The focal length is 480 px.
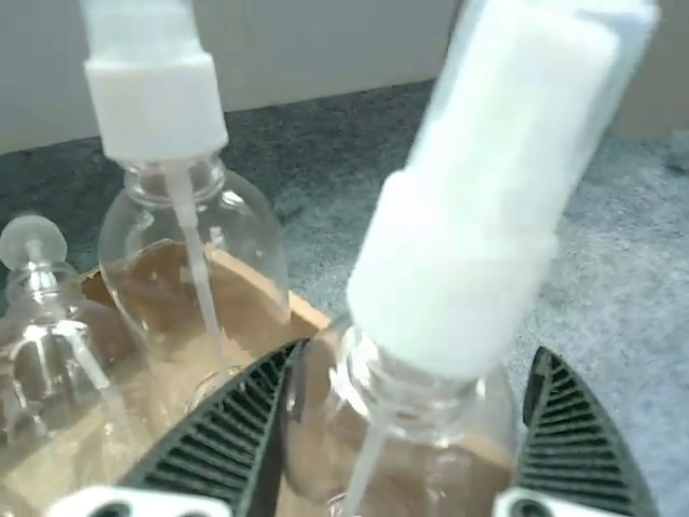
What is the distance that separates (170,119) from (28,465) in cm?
13.5

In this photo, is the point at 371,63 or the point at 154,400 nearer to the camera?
the point at 154,400

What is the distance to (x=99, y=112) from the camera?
91mm

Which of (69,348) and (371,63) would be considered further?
(371,63)

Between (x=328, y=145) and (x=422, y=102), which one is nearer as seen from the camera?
(x=328, y=145)

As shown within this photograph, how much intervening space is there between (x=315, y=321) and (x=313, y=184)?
0.470 feet

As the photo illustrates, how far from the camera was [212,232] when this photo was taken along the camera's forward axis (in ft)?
0.354

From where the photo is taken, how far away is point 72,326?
132 millimetres

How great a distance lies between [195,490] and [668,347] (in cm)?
20.9

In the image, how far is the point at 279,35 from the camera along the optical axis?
0.320m

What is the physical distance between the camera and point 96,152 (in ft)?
0.962

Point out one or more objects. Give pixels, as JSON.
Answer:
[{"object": "held bottle", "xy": [431, 442]}]

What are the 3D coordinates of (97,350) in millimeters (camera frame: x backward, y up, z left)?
(-134, -25, 71)

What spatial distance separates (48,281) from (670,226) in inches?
11.66

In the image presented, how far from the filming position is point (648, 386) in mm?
196

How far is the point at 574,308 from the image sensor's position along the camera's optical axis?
0.736 ft

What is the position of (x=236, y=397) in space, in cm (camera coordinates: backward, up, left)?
(-9.7, -2.8, 2.4)

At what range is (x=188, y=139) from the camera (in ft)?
0.304
